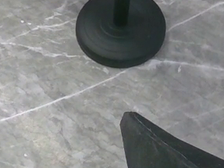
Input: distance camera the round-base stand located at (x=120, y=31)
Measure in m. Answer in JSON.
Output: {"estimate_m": 0.416}
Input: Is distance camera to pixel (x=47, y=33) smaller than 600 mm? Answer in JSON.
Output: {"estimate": true}
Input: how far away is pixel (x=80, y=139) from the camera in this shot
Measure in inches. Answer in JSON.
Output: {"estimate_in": 14.8}
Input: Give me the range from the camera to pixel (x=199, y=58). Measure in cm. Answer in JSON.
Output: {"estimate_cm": 42.4}
